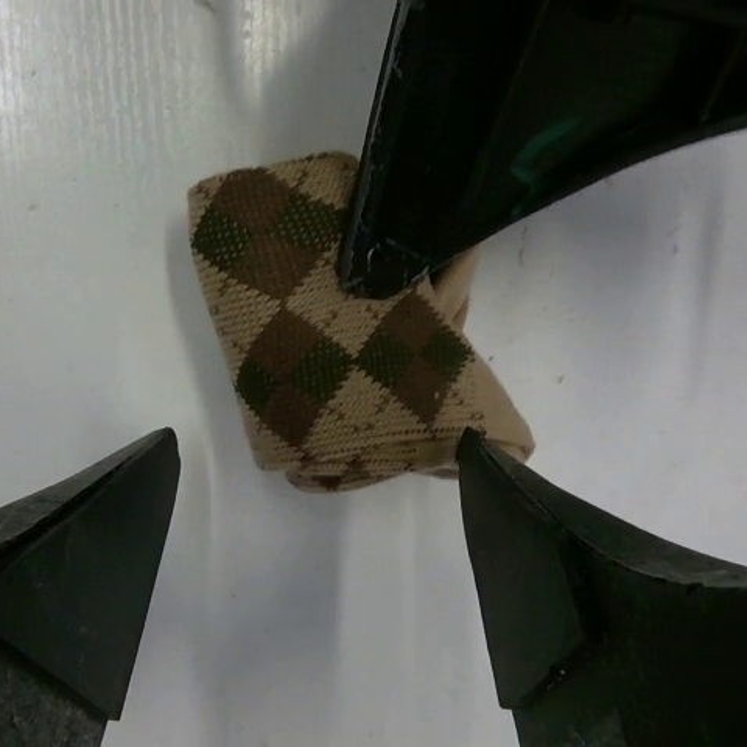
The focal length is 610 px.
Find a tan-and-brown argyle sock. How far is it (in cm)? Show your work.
Position in the image: (361, 389)
Edge pixels: (303, 159), (401, 473)
Size in pixels = √((401 − 303)² + (473 − 159)²) = 329 px
Physical size ≈ 8.1 cm
Distance = focal length × physical size ÷ size in pixels = 610 × 8.1 ÷ 329 = 15.0 cm
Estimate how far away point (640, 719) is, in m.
0.065
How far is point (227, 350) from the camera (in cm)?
15.4
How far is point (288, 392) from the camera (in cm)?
14.8
